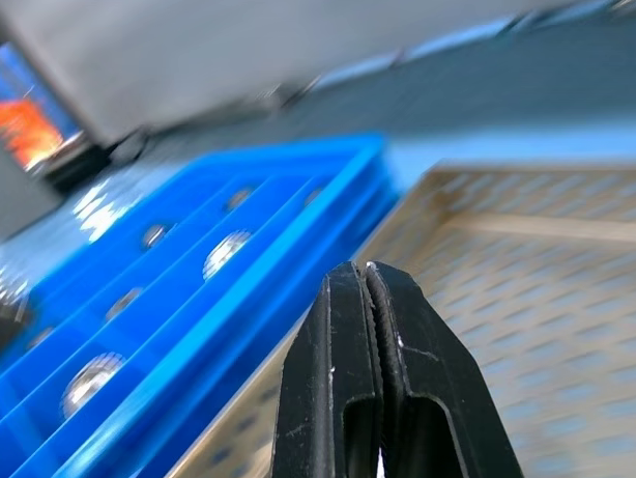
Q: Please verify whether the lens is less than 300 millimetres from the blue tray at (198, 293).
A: yes
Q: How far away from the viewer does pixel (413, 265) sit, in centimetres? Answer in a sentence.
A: Pixel (413, 265) has a depth from the camera of 23.6 centimetres.
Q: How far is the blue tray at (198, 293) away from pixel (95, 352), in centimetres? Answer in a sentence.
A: The blue tray at (198, 293) and pixel (95, 352) are 7.9 centimetres apart.
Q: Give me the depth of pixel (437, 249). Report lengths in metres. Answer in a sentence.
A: Pixel (437, 249) is at a depth of 0.239 metres.
